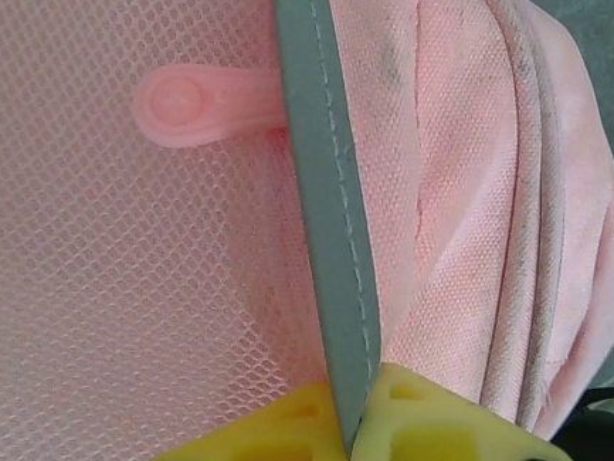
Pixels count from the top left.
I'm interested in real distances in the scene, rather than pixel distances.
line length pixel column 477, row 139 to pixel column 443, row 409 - 63 mm
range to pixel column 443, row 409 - 76 mm
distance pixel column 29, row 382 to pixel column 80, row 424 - 14 mm
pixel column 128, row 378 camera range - 125 mm
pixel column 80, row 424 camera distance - 125 mm
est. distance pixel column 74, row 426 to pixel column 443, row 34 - 114 mm
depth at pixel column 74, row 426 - 125 mm
